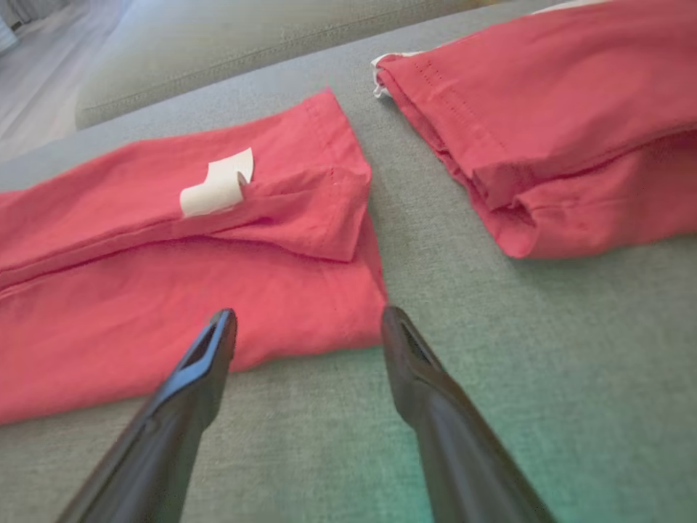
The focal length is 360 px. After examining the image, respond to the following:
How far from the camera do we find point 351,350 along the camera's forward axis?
5.02 inches

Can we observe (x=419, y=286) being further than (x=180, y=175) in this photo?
No

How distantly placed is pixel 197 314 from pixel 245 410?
1.76 inches

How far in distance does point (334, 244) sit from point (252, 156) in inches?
2.94

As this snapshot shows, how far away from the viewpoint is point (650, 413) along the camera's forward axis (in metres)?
0.109

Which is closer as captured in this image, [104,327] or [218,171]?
[104,327]

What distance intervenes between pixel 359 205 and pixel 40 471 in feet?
0.522

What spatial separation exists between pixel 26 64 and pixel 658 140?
9.739 ft

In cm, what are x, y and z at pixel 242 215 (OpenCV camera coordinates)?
(-4.4, -1.9, 14.5)

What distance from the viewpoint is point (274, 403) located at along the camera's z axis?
120mm

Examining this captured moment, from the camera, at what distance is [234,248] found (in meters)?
0.153

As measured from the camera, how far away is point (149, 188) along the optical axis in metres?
0.176

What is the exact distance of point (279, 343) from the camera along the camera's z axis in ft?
0.410

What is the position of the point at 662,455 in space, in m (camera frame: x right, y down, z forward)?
(0.087, 0.054, 0.102)

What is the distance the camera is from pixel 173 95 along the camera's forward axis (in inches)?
17.25

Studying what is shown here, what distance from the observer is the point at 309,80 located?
0.856 feet

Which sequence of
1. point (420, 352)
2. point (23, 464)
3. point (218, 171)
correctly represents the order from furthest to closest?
point (218, 171) → point (23, 464) → point (420, 352)

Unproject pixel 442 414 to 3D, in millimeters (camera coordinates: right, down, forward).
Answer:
(19, 31, 72)

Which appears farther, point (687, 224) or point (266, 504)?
point (687, 224)

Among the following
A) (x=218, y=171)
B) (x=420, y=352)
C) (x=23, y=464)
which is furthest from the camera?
(x=218, y=171)

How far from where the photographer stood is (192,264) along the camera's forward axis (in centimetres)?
15.1

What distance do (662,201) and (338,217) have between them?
11.1 centimetres

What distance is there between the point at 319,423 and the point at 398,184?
11.3 centimetres
